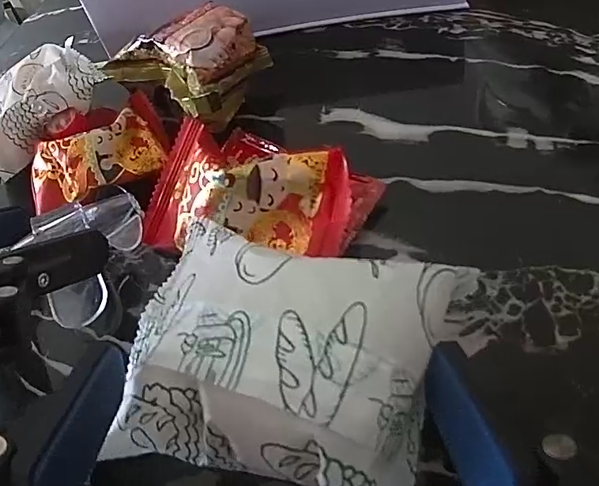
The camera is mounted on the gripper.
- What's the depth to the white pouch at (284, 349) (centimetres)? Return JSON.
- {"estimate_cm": 10.9}
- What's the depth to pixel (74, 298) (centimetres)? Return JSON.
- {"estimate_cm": 18.9}
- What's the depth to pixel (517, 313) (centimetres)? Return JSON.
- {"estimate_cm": 15.2}
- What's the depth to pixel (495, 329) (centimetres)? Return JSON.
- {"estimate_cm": 15.1}
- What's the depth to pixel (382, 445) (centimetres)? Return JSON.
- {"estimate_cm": 10.2}
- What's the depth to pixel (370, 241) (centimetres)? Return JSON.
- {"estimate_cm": 17.9}
